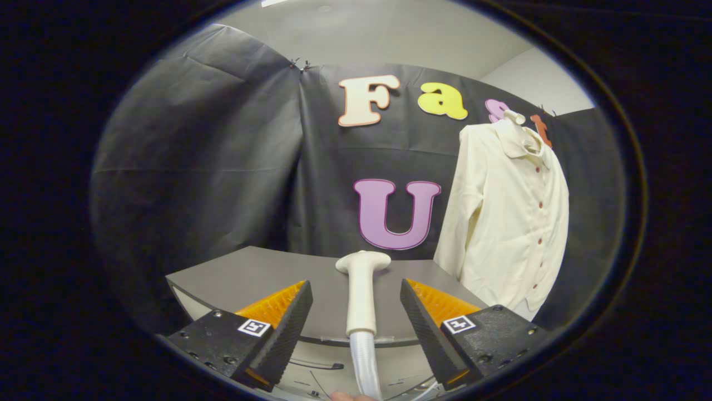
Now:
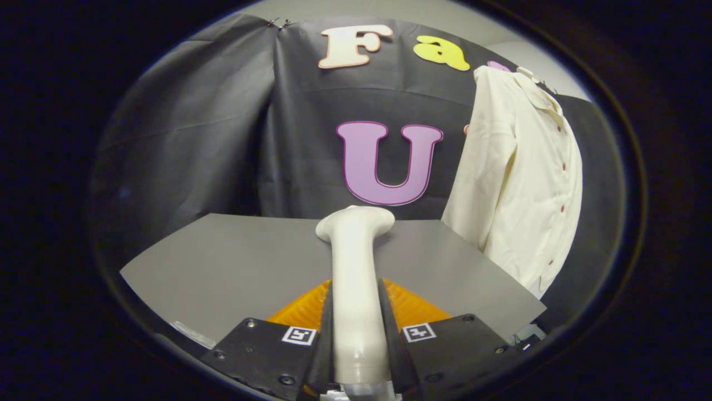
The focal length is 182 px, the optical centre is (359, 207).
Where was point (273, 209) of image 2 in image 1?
[300, 248]
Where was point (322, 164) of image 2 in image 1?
[341, 213]
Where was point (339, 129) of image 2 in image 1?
[356, 185]
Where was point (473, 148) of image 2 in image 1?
[453, 204]
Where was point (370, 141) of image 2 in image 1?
[381, 196]
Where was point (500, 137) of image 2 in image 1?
[467, 197]
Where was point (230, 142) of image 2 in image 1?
[268, 191]
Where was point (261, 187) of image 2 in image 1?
[290, 230]
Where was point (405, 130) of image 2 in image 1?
[409, 187]
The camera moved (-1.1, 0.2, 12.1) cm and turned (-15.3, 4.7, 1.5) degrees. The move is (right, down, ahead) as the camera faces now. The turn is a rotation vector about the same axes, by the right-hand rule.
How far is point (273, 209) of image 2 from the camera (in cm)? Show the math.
Same point in image 1: (300, 248)
Lens distortion: too large to triangulate
Depth: about 51.5 cm
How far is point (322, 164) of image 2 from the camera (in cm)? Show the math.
Same point in image 1: (341, 213)
Lens distortion: too large to triangulate
Depth: about 56.4 cm
